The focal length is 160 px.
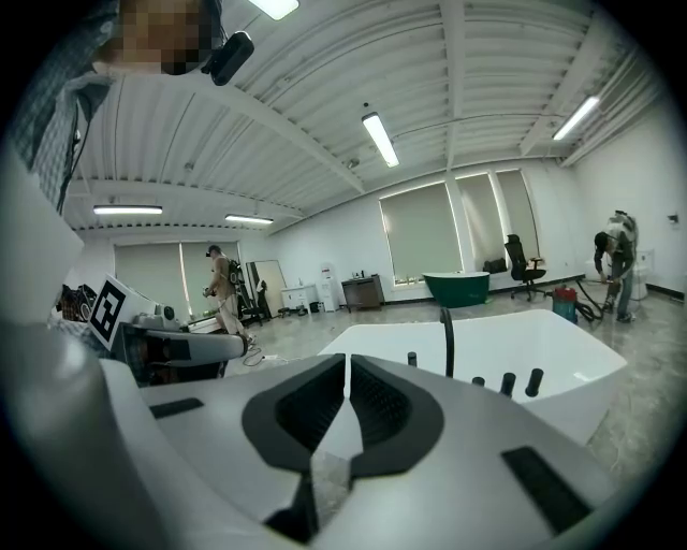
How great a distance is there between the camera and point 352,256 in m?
4.33

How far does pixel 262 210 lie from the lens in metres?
3.68

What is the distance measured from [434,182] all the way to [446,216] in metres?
0.86

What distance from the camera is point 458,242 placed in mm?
3196

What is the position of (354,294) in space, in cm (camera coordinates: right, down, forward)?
(23.6, 51.2, 382.8)

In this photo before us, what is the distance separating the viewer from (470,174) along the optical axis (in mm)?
2781

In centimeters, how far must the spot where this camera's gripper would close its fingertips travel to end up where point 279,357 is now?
257.0

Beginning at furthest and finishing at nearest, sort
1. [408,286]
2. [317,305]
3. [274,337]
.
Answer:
[317,305], [408,286], [274,337]

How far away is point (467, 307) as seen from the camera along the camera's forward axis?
2.61 meters

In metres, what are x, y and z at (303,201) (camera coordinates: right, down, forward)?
(-1.108, -1.919, 4.030)

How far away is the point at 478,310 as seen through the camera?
2.33 meters

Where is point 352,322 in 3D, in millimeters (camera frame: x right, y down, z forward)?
(160, 1018, 3249)

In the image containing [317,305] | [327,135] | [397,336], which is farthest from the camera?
[317,305]

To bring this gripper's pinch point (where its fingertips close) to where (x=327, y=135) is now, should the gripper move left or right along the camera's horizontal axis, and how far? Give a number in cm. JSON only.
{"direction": "left", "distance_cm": 24.1}

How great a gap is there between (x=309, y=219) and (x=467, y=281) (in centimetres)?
442.0

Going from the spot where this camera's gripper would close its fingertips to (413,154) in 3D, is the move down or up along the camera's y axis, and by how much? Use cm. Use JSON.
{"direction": "up", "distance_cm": 239.9}

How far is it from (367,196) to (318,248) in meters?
2.06

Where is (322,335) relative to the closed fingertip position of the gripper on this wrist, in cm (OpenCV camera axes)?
(-39.9, 108.0, 271.4)

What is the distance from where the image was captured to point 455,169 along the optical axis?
2923 millimetres

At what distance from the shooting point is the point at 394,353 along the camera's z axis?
2.868ft

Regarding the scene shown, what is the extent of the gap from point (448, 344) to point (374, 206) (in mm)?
4026

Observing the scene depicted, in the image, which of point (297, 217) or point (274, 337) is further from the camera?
point (297, 217)

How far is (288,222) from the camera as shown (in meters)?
4.93

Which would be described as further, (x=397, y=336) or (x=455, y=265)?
(x=455, y=265)

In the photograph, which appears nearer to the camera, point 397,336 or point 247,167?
point 397,336

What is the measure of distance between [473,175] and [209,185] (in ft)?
17.84

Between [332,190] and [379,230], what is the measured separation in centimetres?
155.2
